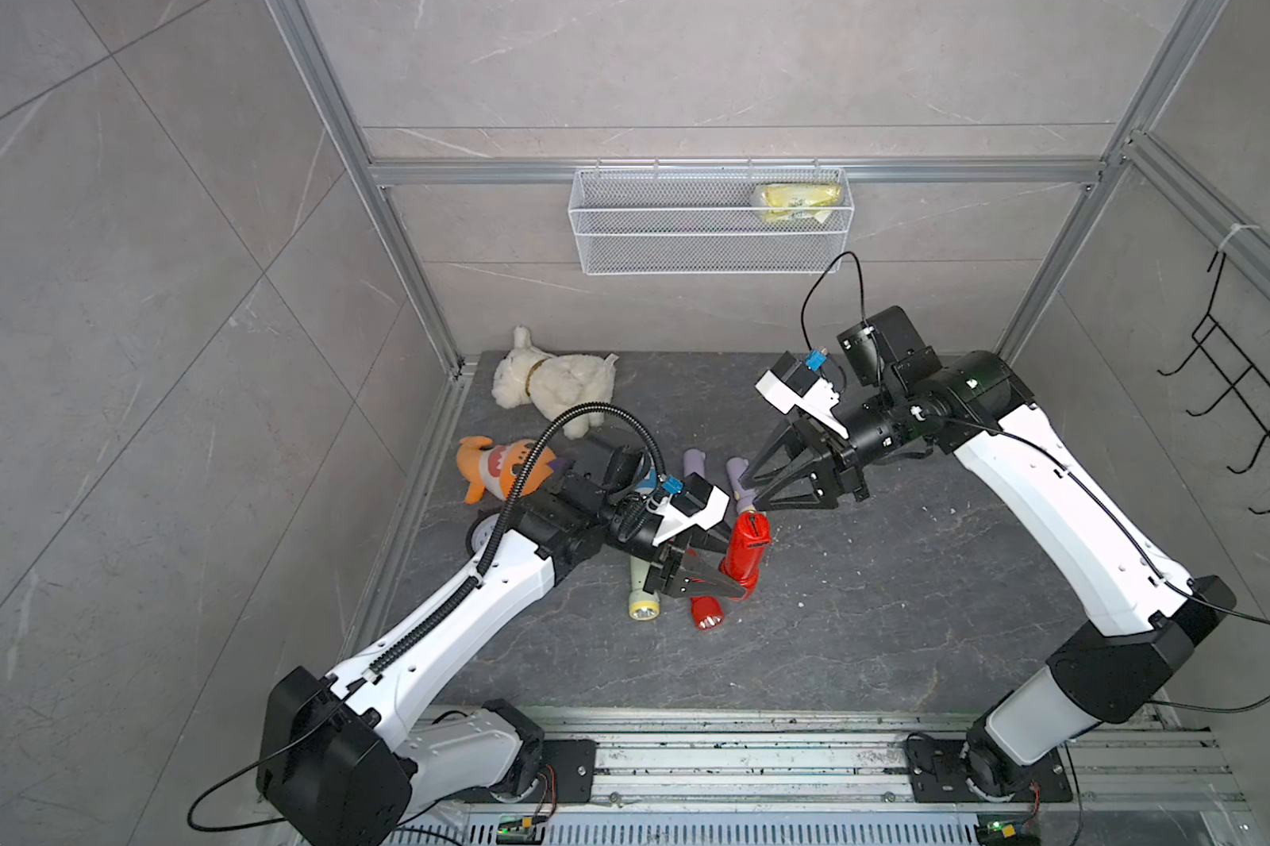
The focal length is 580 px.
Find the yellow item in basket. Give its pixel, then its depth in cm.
(785, 201), 86.4 cm
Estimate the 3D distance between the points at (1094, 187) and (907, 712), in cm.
87.4
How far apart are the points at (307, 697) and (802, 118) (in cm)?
91.3
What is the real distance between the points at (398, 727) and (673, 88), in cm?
84.7
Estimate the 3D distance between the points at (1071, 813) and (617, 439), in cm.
72.4
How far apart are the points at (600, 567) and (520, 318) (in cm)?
55.1
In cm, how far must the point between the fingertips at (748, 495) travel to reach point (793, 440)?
7.2
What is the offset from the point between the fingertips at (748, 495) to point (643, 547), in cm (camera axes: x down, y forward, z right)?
6.0, 3.9, -10.7
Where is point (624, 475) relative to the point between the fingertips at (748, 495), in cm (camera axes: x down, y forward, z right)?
-1.5, 3.6, -12.6
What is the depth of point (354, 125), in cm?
87.9
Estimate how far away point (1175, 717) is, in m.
0.84
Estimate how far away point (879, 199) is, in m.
0.99
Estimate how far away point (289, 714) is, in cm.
39.9
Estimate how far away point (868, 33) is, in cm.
79.6
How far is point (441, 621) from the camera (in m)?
0.46
